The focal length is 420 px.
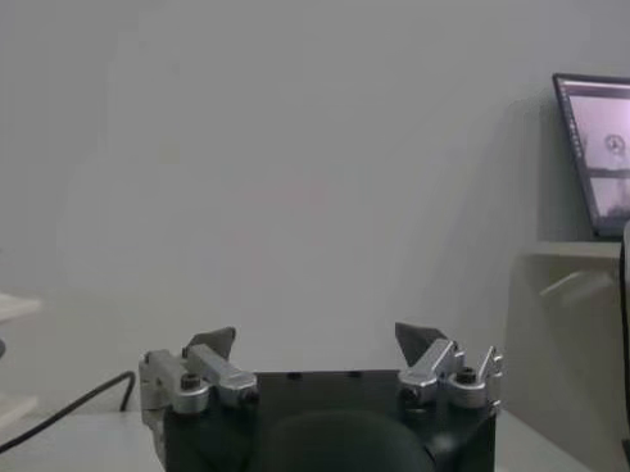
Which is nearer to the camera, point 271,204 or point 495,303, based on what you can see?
point 271,204

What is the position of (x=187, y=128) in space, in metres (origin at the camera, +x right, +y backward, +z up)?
(-0.170, -0.562, 0.143)

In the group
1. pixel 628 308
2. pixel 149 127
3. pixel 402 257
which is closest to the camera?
pixel 628 308

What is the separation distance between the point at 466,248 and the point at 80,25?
612 millimetres

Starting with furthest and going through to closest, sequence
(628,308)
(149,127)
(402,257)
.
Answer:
(402,257) > (149,127) > (628,308)

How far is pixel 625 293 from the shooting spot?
1.416 feet

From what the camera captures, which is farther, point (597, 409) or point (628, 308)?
point (597, 409)

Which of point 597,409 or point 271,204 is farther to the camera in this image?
point 597,409

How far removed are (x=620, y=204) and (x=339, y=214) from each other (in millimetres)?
378

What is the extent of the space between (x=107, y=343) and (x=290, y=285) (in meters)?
0.254

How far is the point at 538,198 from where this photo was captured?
660 millimetres

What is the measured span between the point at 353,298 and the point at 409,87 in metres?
0.317

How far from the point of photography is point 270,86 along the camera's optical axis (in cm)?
58.3

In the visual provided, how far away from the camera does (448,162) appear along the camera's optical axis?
63.4 cm

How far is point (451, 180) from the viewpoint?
634mm

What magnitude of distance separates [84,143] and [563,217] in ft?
2.318

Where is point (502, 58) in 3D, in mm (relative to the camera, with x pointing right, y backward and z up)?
(285, -651, 271)

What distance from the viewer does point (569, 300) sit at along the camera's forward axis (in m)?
0.643

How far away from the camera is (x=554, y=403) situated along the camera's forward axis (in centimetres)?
66.2

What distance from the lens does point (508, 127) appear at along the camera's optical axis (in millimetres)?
652

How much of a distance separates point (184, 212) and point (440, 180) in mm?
371

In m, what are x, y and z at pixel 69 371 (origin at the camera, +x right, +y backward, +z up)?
(-0.320, -0.537, -0.177)

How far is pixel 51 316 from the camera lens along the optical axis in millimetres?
533
